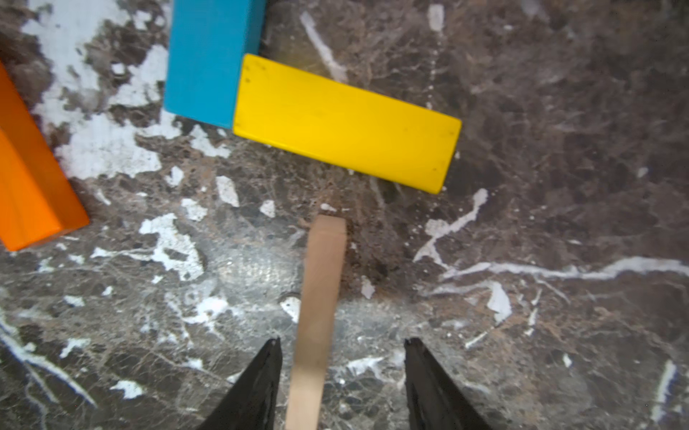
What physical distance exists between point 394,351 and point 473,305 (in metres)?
0.049

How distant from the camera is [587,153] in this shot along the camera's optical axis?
115mm

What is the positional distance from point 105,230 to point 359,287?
0.434ft

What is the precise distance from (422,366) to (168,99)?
0.132 meters

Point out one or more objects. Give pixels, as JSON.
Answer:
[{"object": "tan block", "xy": [321, 283]}]

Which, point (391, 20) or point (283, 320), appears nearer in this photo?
point (391, 20)

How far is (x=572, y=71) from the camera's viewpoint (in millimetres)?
109

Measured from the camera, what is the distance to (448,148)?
0.100 metres

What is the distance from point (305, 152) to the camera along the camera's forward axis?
0.100 m

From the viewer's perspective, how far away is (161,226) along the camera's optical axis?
12.2cm

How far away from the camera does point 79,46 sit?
107mm

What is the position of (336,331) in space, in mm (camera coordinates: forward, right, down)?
(133, -3, 59)

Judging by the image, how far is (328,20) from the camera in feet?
0.345

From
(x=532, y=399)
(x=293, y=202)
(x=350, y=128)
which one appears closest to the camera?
(x=350, y=128)

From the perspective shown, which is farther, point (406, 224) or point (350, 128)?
point (406, 224)

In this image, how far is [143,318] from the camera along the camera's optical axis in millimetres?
131

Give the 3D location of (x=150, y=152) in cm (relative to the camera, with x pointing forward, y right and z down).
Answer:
(11.5, -9.2, -2.8)

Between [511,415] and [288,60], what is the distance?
219 mm
